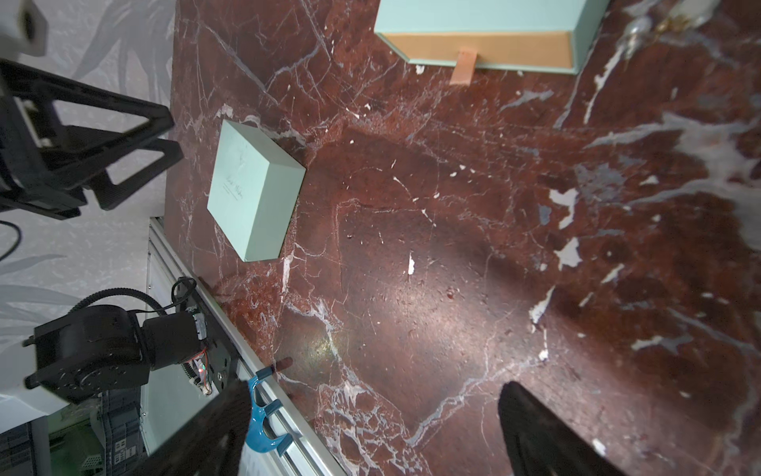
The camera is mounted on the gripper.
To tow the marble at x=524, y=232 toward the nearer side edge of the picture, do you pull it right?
yes
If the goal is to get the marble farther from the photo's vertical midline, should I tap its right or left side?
left
